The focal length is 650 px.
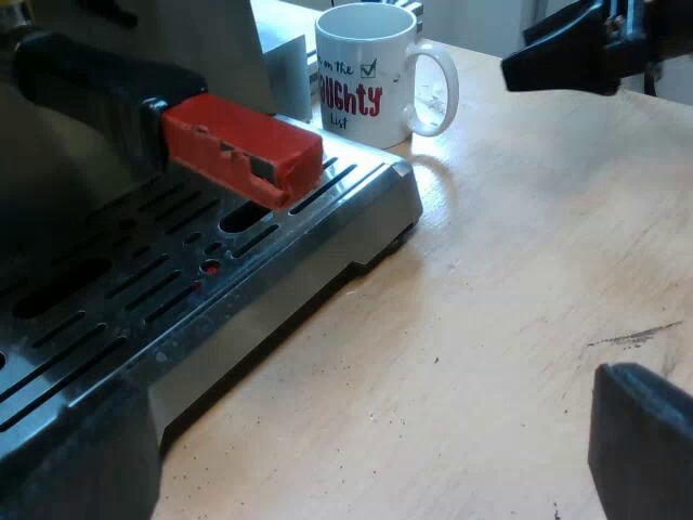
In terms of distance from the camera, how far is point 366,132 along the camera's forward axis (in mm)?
546

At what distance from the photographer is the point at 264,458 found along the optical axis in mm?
328

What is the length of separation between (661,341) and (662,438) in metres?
0.318

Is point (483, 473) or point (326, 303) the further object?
point (326, 303)

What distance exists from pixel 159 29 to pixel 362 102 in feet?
0.618

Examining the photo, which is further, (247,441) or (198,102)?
(247,441)

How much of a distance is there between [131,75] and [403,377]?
0.223 meters

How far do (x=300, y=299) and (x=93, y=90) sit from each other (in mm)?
194

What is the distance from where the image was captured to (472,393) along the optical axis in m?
0.355

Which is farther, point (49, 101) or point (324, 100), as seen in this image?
point (324, 100)

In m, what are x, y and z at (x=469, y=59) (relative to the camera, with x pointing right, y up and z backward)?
(0.119, 0.226, -0.687)

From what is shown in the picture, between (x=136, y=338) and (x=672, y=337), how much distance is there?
0.972 ft

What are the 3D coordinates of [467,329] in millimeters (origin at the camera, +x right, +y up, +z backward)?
(67, -32, -392)

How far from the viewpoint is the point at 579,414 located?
34.4 centimetres

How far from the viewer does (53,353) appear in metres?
0.310

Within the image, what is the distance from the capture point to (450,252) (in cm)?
44.6

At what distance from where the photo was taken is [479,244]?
1.485 ft

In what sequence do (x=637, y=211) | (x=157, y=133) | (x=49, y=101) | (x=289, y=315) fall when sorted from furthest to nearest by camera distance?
(x=637, y=211), (x=289, y=315), (x=49, y=101), (x=157, y=133)

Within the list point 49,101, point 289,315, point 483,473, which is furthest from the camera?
point 289,315

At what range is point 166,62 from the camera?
0.394 meters

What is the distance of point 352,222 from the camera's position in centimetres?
39.6

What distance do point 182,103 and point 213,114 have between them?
0.039 feet

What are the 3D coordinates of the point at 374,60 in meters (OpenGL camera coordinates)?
(0.014, 0.163, -0.498)
